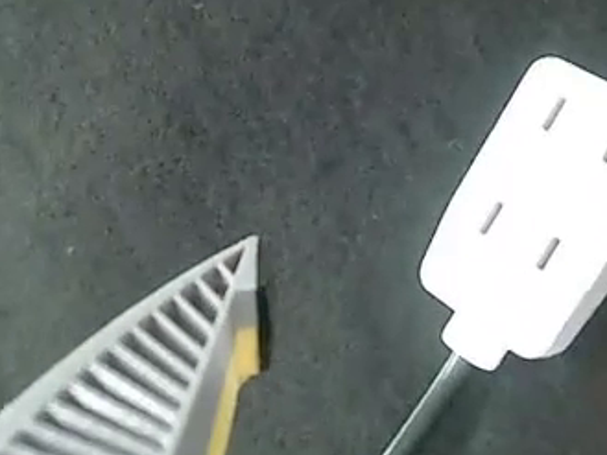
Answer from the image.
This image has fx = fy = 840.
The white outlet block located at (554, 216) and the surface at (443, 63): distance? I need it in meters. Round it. about 0.05 meters
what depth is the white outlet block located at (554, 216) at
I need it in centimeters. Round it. about 14 centimeters
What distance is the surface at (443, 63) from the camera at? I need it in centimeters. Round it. about 18 centimeters
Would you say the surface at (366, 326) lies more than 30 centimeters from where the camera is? no
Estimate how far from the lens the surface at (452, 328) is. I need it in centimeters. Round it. about 16 centimeters
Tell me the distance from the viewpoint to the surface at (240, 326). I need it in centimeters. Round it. about 11 centimeters
